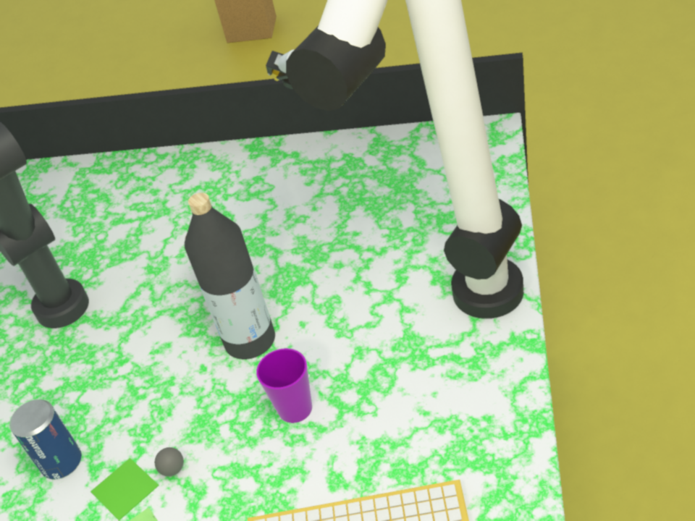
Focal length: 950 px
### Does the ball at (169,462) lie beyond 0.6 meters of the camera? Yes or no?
Yes.

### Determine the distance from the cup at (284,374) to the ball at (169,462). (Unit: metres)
0.21

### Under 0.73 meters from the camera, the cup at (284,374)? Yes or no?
No.

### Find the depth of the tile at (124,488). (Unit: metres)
1.40

